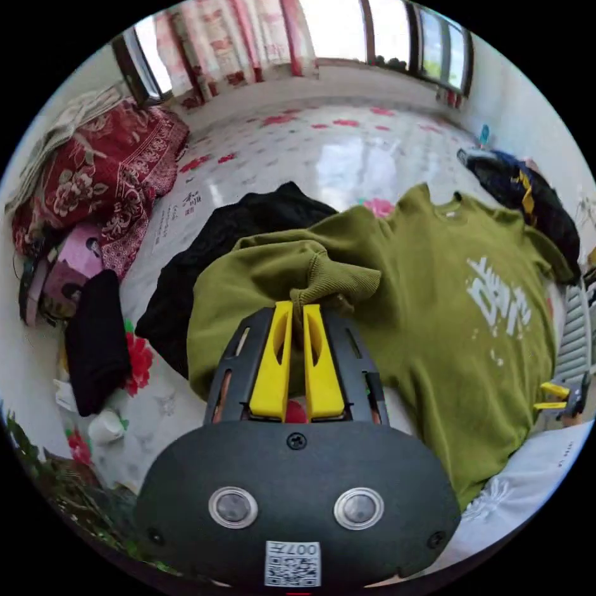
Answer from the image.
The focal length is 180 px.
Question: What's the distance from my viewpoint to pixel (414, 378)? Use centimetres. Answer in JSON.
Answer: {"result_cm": 27.4}

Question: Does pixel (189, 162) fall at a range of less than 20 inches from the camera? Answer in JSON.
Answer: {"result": false}

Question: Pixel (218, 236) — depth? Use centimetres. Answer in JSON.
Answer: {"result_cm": 35.8}

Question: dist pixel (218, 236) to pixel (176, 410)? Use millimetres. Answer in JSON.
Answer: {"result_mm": 402}

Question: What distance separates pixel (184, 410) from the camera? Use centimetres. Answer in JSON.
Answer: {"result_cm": 29.2}

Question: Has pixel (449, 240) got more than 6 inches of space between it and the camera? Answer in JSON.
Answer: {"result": true}

